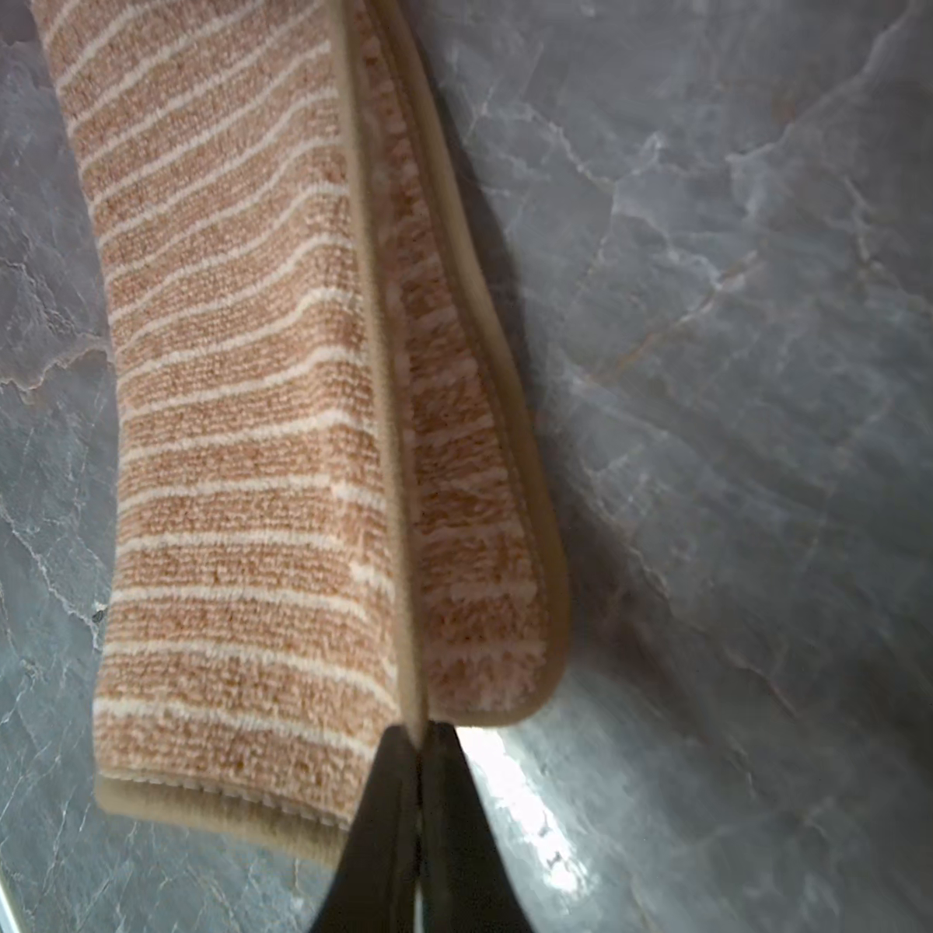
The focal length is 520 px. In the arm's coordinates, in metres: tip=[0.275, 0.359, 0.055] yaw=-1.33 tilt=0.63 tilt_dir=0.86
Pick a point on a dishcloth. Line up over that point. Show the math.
Dishcloth: pixel (241, 453)
Spot straight below the gripper: (460, 703)
Offset right in the image: about -0.070 m
Offset up in the image: about 0.053 m
Image right, in the arm's axes = (cos(yaw), sin(yaw)) = (cos(-1.33), sin(-1.33)) = (0.238, -0.971)
Image up, in the arm's axes = (-sin(yaw), cos(yaw)) = (0.971, 0.238)
Move = offset right * image right + offset up * image up = -0.070 * (0.238, -0.971) + 0.053 * (0.971, 0.238) = (0.035, 0.081) m
Target = tip + move = (0.275, 0.359) + (0.035, 0.081) = (0.310, 0.440) m
Distance to move = sqrt(0.035^2 + 0.081^2) = 0.088 m
Lined up already (within 0.02 m)? 0.088 >= 0.02, so no
